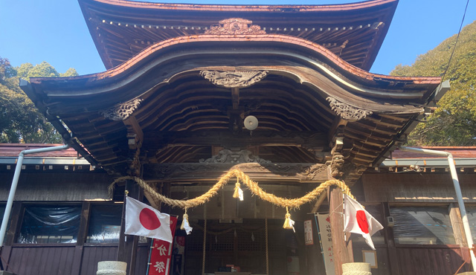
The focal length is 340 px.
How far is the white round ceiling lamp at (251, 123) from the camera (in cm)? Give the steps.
Edge pixels: (251, 115), (251, 130)
True size ~ 33.0 cm
Size in the image = 130 - 115 = 15 px
Distance from the camera = focal length * true size / size in the image = 340 * 33.0 / 15 = 748.0 cm
